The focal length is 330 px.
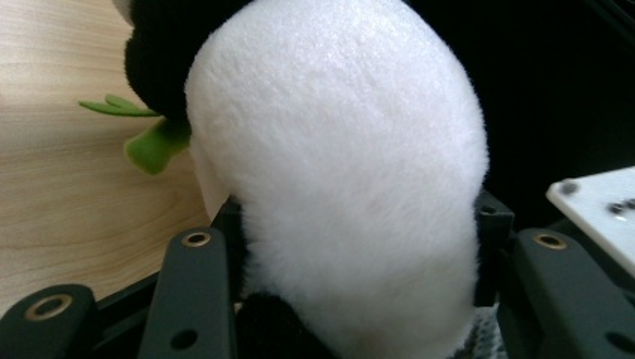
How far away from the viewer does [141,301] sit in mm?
68

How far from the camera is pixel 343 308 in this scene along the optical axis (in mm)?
76

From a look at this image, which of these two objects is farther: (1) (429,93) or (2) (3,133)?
(2) (3,133)

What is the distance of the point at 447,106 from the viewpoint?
0.08 metres

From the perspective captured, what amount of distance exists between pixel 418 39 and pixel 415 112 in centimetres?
2.0

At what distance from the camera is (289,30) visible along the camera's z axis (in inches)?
3.04

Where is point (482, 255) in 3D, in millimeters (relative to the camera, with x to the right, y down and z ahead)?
(39, 18, 77)

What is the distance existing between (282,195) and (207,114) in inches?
1.08

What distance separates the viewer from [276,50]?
0.08 m

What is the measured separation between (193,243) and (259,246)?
0.02 meters

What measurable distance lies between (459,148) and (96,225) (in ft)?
0.60

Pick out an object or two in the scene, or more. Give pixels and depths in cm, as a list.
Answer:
- panda [337,172]: 7.3 cm

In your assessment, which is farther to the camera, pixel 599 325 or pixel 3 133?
pixel 3 133

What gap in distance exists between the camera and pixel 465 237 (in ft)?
0.24

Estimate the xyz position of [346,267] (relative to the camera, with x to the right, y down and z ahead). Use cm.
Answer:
(0.7, 2.0, 7.4)

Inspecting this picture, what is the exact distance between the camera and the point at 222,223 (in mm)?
78

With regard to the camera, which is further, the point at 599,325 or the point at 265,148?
the point at 265,148

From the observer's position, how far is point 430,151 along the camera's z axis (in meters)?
0.07
